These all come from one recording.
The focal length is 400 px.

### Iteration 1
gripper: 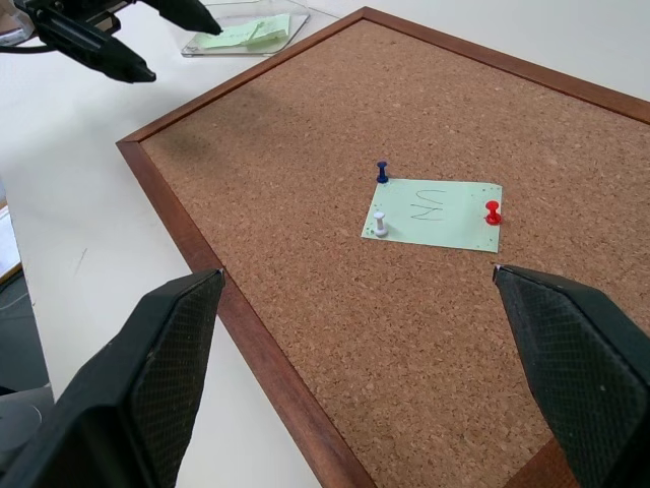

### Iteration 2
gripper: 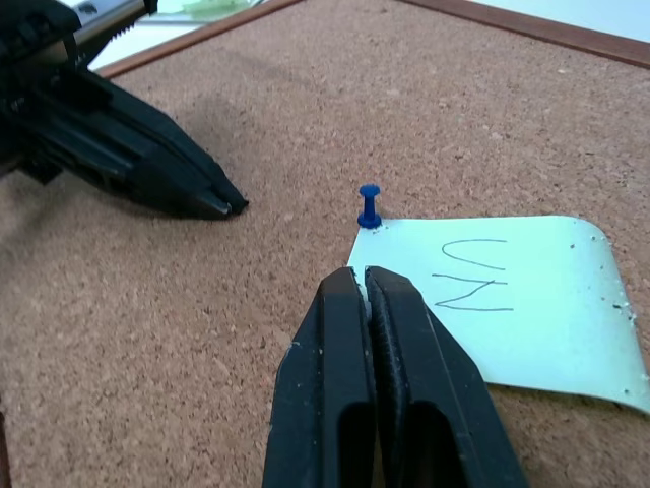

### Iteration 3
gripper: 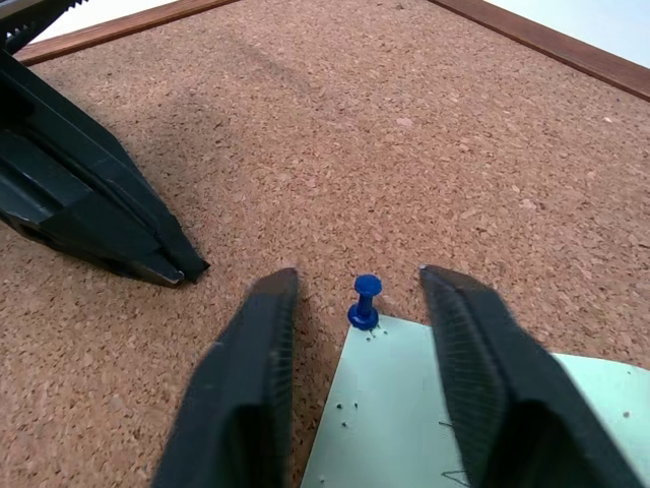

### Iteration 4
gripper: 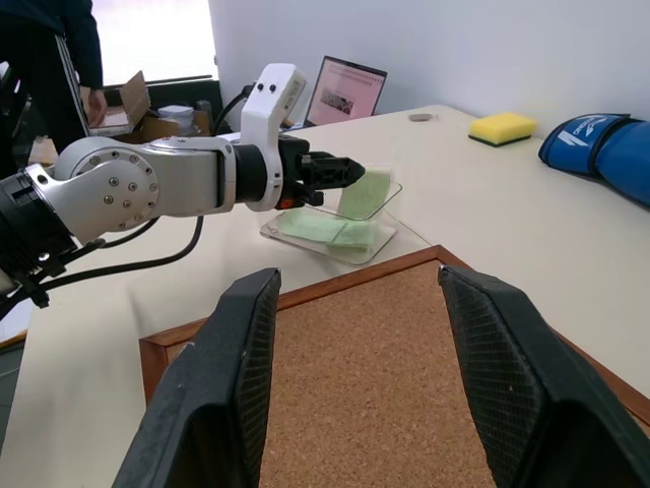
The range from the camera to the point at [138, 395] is 281 millimetres.
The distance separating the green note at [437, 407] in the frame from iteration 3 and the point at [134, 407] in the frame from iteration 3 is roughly 68 millimetres.
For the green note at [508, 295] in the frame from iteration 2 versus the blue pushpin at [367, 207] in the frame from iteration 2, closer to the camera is the green note.
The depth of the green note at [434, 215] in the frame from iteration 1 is 234 millimetres.
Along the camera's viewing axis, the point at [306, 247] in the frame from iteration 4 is 441 millimetres out.
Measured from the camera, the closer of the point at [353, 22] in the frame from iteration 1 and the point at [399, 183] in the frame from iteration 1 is the point at [399, 183] in the frame from iteration 1.
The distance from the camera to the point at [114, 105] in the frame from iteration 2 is 134 millimetres.
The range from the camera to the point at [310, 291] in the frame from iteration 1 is 220 millimetres.
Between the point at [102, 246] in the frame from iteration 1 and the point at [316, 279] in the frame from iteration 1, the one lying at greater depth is the point at [102, 246] in the frame from iteration 1.
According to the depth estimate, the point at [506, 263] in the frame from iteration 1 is 206 millimetres from the camera.
